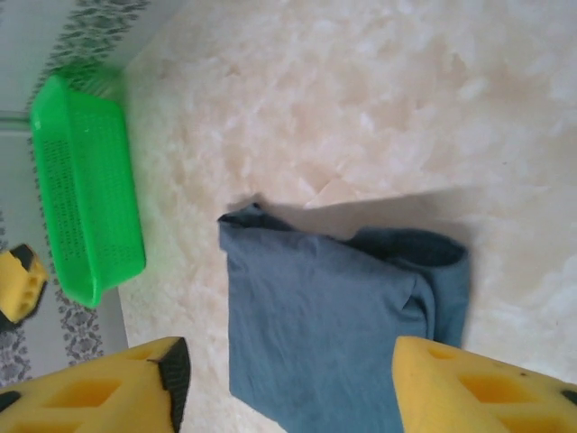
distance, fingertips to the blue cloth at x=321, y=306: 21.9 cm
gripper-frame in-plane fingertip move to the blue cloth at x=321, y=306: 2.8 cm to the right, 12.8 cm down
